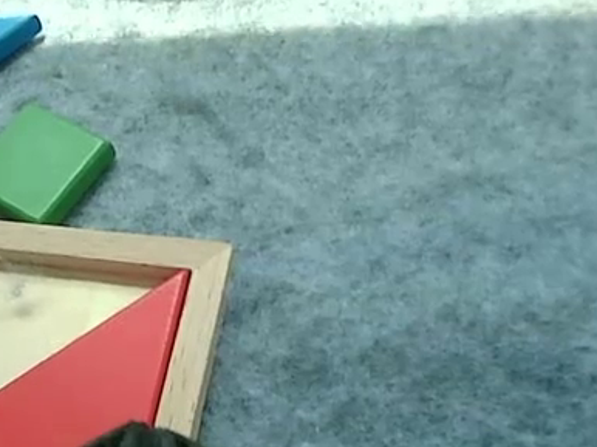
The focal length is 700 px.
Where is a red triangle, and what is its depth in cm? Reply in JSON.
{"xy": [102, 381], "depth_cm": 17.4}
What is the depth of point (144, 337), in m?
0.177
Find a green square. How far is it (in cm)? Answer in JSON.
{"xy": [40, 164], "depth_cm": 21.1}
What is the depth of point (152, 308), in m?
0.181
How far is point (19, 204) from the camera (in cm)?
20.6
